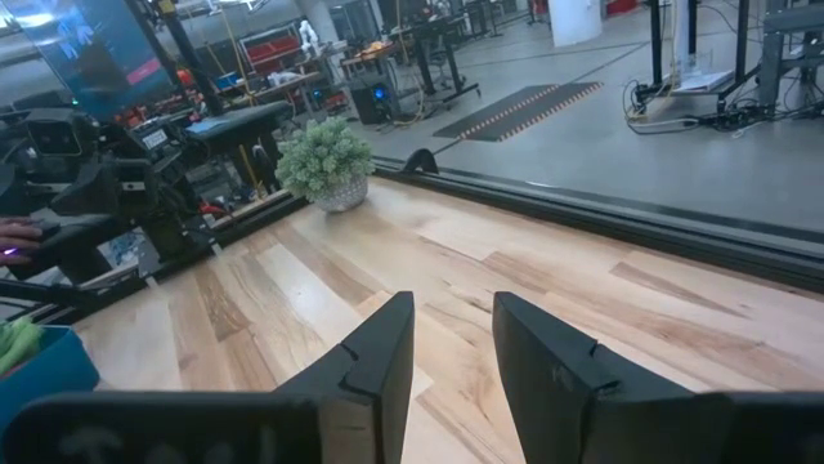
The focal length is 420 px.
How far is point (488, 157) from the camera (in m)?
3.232
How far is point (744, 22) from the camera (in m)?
2.652
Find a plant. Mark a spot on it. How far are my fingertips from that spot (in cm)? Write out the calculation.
Where the fingertips would meet: pixel (453, 305), depth ≈ 10.9 cm
Plant: pixel (327, 163), depth ≈ 61.4 cm
Ahead = object depth - fingertip depth = 61.4 - 10.9 = 50.5 cm
Right of the fingertips ≈ -13.6 cm
Down from the fingertips ≈ -12.2 cm
Straight-line distance = √(ahead² + right² + down²) = √(50.5² + (-13.6)² + (-12.2)²) = 53.7 cm
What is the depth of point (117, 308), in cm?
61.7
